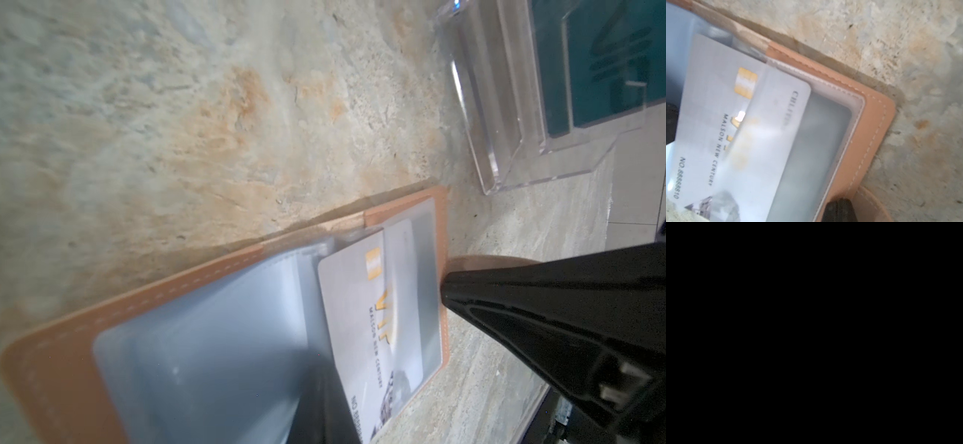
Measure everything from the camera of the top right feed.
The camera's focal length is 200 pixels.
> Find the gripper displacement, left-right and up-down in the camera view, that aligns it with the pale card near column 733, row 137.
5.2cm to the left, 2.5cm up
> How far does the arm still need to advance before the fingertips are even with the pale card near column 733, row 137?
1.8cm
